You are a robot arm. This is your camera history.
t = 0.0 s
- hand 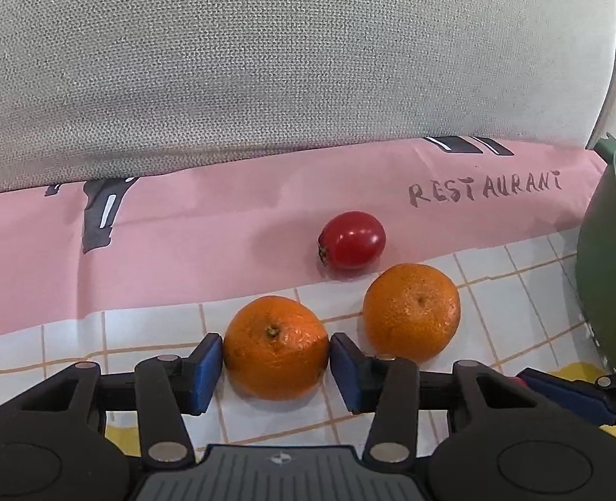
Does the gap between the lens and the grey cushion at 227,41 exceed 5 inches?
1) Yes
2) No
1) Yes

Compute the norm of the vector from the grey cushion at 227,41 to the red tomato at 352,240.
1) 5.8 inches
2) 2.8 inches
1) 5.8 inches

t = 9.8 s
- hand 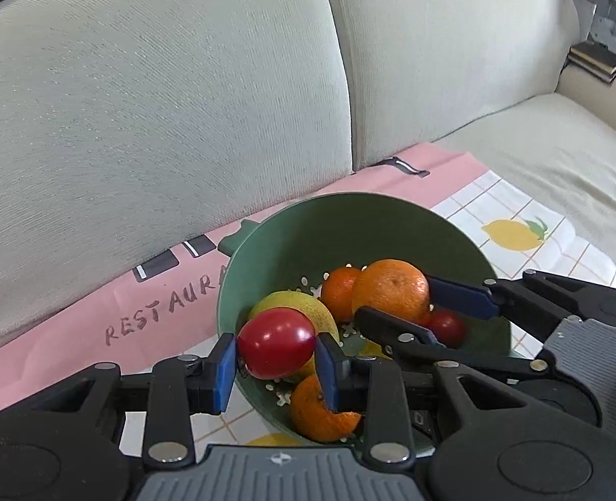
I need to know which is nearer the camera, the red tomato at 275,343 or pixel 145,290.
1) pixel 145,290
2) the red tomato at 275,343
2) the red tomato at 275,343

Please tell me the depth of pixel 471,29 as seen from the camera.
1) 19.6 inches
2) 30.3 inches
1) 19.6 inches

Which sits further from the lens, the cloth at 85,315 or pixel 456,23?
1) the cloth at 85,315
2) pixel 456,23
2) pixel 456,23

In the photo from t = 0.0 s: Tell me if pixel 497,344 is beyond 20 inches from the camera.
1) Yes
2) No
2) No

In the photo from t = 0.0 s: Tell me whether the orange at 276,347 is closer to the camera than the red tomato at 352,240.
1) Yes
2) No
1) Yes

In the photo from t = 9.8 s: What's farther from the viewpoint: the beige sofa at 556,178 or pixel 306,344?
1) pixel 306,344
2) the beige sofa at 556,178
2) the beige sofa at 556,178

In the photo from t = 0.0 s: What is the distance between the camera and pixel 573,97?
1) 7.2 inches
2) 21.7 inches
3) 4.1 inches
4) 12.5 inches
4) 12.5 inches

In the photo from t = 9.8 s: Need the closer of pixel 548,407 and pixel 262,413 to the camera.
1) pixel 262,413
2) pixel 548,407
2) pixel 548,407

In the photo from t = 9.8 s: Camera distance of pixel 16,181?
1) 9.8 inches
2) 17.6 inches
1) 9.8 inches

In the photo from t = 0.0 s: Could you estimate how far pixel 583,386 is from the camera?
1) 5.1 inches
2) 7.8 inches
1) 5.1 inches

